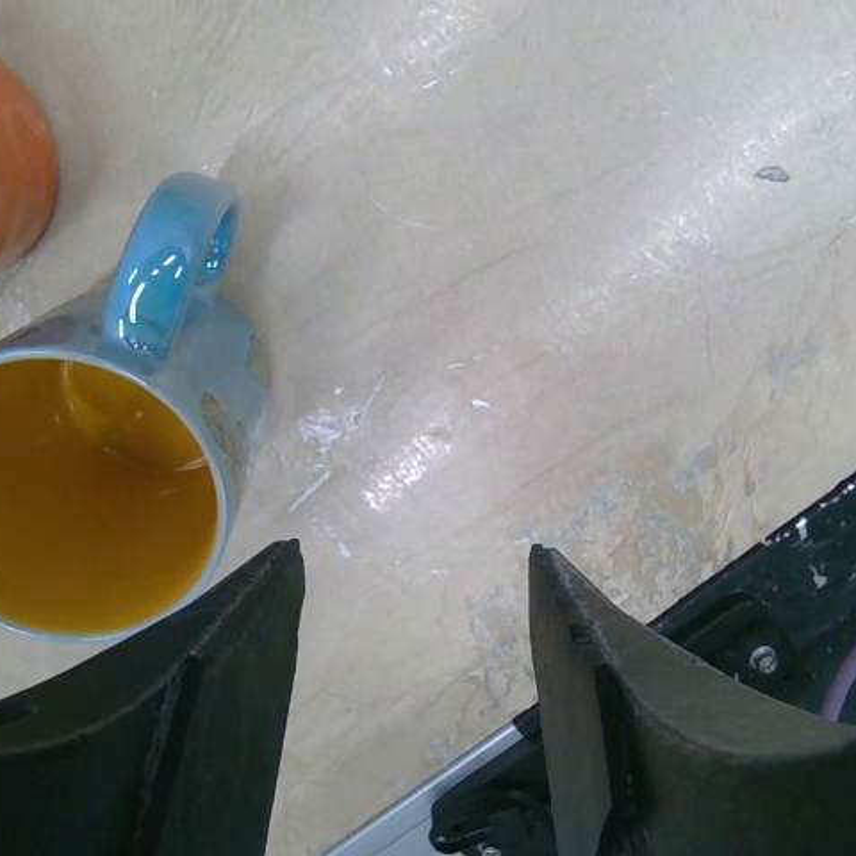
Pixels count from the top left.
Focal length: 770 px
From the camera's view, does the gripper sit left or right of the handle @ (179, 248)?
right

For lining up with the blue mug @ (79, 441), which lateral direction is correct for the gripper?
left

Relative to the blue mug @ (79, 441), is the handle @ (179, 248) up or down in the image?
up

